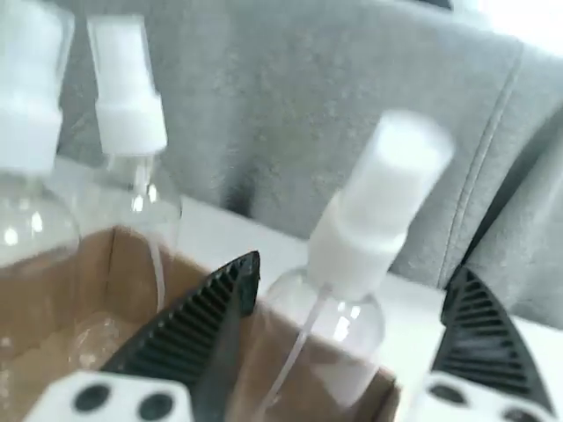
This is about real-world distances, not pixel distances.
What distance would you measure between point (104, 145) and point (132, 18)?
20.8 centimetres

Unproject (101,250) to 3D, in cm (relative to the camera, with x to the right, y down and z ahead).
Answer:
(-9.4, 1.9, 19.9)

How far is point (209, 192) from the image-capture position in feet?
1.24

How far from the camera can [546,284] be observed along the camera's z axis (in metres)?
0.33

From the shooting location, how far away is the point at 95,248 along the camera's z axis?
0.20 metres

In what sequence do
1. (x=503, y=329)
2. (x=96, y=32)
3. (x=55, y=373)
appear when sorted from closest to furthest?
(x=503, y=329) → (x=96, y=32) → (x=55, y=373)

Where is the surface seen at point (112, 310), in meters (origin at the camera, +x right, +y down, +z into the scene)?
(-0.098, 0.055, 0.220)

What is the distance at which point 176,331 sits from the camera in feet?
0.31

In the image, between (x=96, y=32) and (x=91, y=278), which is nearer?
(x=96, y=32)

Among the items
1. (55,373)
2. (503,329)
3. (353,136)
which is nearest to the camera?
(503,329)

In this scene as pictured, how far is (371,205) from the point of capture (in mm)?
102

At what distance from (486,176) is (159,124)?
24.5 centimetres

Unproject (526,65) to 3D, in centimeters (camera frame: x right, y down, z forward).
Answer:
(15.3, -9.5, 25.8)

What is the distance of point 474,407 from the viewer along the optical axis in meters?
0.07

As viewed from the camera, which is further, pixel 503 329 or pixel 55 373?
pixel 55 373

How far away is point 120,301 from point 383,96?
0.22 m

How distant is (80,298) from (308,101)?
0.20m

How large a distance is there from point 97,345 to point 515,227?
30.1 cm

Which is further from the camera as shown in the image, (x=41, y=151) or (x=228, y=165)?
(x=228, y=165)

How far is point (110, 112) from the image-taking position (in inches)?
5.50

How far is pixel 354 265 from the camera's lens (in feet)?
0.36

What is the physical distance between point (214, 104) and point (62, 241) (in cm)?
21.3

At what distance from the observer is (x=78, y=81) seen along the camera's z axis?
0.35 metres
